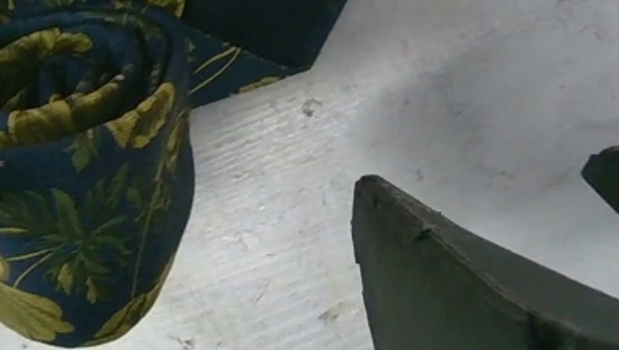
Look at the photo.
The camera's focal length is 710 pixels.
estimated depth of the point at (x=277, y=122) (centimeters) = 24.2
the point at (x=430, y=339)–the point at (x=277, y=122) distance (centimeters) = 14.5
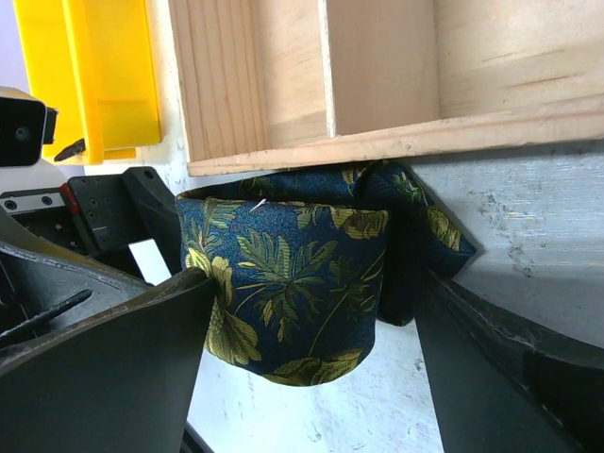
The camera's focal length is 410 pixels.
estimated depth of the point at (x=260, y=186) (centimeters) = 16.9
the point at (x=361, y=246)–the point at (x=291, y=56) distance (centimeters) = 11.4
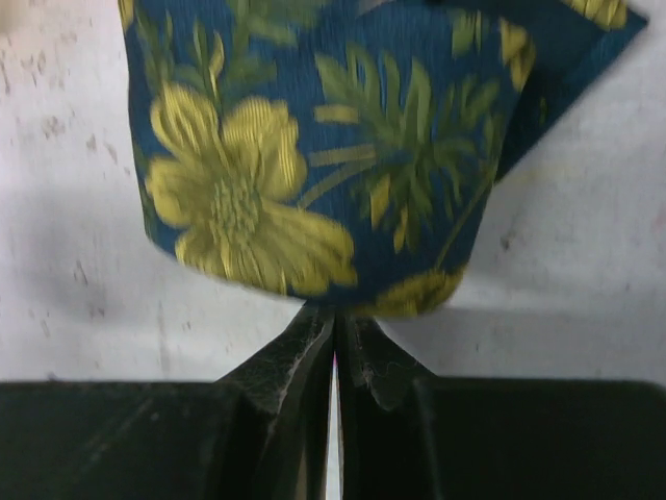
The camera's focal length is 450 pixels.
estimated depth of the point at (x=622, y=257) (centimeters) = 11.6
the point at (x=622, y=257)–the point at (x=552, y=260) distance (centimeters) = 1.7
